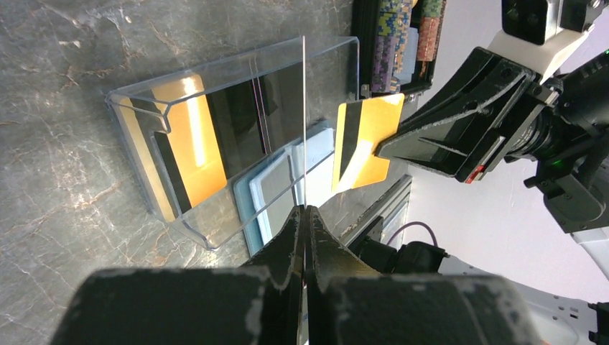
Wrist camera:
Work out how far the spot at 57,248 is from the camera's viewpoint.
6.9 in

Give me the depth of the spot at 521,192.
26.1 in

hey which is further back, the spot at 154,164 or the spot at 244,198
The spot at 244,198

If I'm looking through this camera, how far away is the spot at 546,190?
12.1 in

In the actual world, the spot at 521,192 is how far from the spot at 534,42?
20.8 in

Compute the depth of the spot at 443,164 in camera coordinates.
11.0 in

